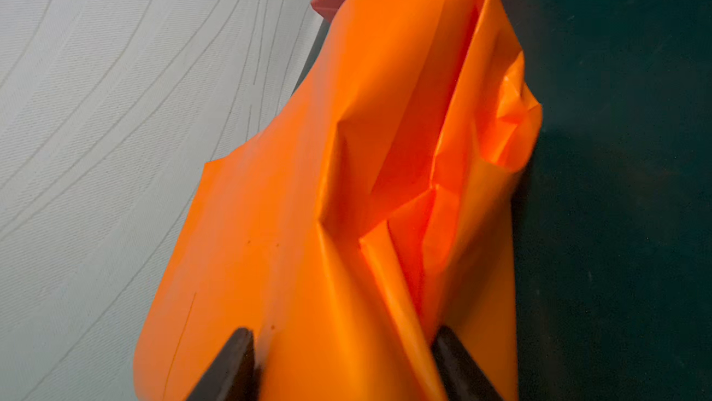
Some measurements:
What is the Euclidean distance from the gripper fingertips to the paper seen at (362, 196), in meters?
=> 0.05m
